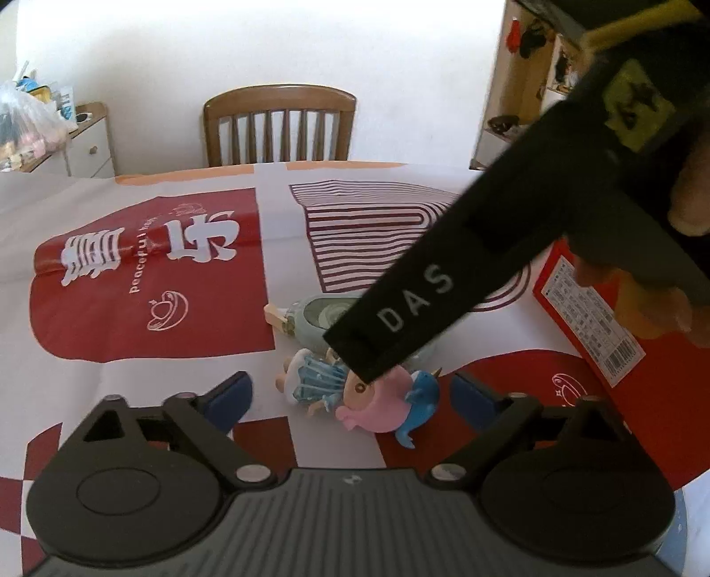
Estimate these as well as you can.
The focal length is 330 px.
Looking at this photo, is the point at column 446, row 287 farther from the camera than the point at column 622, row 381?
Nope.
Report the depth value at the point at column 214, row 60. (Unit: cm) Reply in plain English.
From the lens, the point at column 214, row 60 is about 70.1 centimeters away.
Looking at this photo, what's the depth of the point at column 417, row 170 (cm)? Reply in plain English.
The depth at the point at column 417, row 170 is 41.0 centimeters.
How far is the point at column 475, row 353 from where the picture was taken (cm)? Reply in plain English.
The distance from the camera to the point at column 475, row 353 is 18.7 centimeters.
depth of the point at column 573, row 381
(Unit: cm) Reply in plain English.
The estimated depth of the point at column 573, row 381 from the camera is 17.9 centimeters.
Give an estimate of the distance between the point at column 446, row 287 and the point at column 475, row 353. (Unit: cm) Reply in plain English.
Going straight from the point at column 446, row 287 to the point at column 475, row 353 covers 13.7 centimeters.
